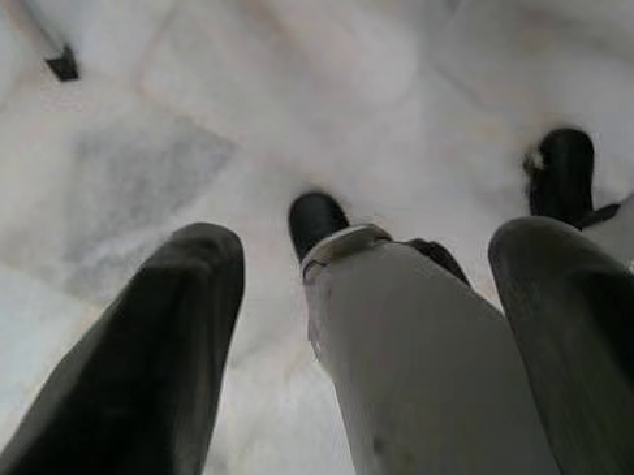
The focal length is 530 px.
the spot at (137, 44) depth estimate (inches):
23.5
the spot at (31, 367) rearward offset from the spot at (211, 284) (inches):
22.7
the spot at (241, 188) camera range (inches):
24.5
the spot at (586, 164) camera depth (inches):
23.7
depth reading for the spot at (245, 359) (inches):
25.6
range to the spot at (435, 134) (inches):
24.3
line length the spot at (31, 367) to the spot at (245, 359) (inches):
10.2
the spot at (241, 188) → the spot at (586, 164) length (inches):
15.9
